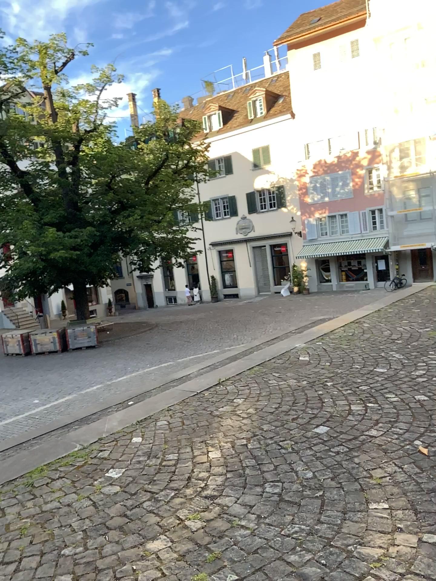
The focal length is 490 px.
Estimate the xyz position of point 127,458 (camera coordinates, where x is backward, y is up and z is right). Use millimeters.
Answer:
(-3193, -1146, -590)

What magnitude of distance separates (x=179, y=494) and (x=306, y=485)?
692 millimetres

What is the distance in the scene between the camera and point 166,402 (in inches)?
168

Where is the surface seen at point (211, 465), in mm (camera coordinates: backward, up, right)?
(-2971, -1108, -35)

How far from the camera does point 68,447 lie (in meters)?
3.42

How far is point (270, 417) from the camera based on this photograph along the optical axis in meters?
3.69

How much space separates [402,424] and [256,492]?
49.4 inches

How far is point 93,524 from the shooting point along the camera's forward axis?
245 centimetres

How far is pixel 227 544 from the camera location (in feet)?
7.21

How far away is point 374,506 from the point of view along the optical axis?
7.76ft

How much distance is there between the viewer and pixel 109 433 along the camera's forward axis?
3656 millimetres

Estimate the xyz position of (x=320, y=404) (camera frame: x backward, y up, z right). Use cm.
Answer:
(-385, -95, 82)

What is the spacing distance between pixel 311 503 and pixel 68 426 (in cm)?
204

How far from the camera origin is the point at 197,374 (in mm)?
4961

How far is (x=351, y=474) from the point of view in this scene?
2.69 m
